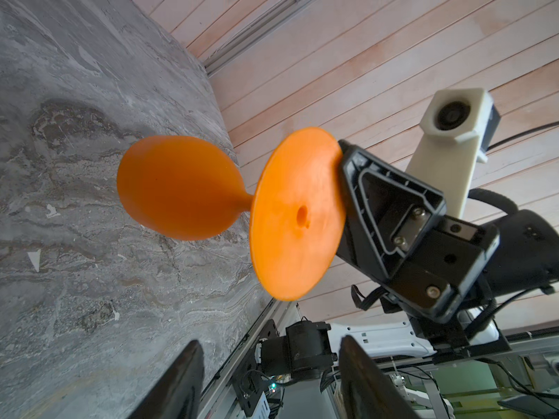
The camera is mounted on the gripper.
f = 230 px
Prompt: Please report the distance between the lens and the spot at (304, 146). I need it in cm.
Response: 9.8 centimeters

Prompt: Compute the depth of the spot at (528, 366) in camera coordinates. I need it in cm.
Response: 58.6 centimeters

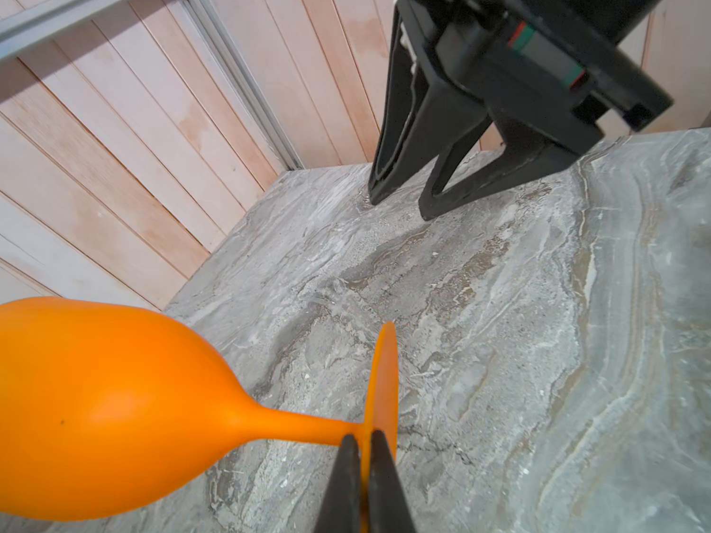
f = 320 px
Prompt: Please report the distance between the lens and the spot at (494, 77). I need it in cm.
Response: 9.6 centimeters

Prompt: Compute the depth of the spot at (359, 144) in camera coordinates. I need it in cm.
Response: 65.3 centimeters

